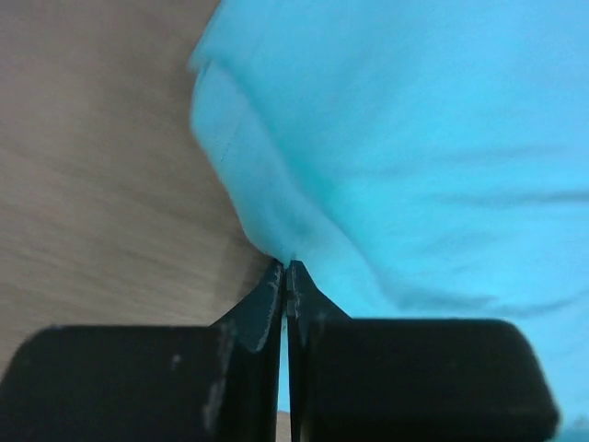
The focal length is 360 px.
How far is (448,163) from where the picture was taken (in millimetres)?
185

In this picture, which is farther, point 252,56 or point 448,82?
point 448,82

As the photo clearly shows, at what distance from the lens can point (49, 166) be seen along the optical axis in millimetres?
143

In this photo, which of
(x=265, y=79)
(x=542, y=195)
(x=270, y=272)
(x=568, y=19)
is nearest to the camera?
(x=270, y=272)

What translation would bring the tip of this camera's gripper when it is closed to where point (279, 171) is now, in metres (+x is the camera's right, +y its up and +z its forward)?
(-0.004, 0.041, 0.015)

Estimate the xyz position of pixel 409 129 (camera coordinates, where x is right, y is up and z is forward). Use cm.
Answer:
(5.5, 4.5, 17.4)

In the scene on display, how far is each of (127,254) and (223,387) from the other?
0.147m

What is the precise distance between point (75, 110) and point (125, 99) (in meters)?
0.019

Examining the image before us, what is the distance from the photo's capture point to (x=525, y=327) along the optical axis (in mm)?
236

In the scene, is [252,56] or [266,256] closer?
[252,56]

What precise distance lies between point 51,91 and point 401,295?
19.0 centimetres

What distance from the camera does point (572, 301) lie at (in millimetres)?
239

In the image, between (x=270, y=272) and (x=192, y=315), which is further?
(x=192, y=315)

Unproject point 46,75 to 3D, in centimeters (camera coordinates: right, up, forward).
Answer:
(-9.3, 5.5, 13.4)

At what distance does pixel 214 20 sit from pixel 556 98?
0.177 m

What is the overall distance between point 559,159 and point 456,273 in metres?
0.086

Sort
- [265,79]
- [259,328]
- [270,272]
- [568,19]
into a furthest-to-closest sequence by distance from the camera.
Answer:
[568,19], [265,79], [270,272], [259,328]

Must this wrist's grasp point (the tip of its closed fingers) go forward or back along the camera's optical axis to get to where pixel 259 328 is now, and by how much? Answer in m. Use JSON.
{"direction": "back", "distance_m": 0.070}

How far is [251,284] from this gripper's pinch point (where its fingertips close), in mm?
39

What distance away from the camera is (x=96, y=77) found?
0.138 metres

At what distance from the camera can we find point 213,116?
148 millimetres

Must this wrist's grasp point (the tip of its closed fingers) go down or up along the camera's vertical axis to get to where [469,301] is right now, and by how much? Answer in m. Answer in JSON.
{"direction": "down", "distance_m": 0.029}

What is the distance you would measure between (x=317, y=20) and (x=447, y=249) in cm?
13.5

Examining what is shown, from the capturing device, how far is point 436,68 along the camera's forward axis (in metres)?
0.169

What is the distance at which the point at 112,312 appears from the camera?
0.552 ft

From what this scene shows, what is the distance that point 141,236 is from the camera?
16.0cm

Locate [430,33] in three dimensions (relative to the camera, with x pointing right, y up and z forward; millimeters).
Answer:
(61, 86, 163)
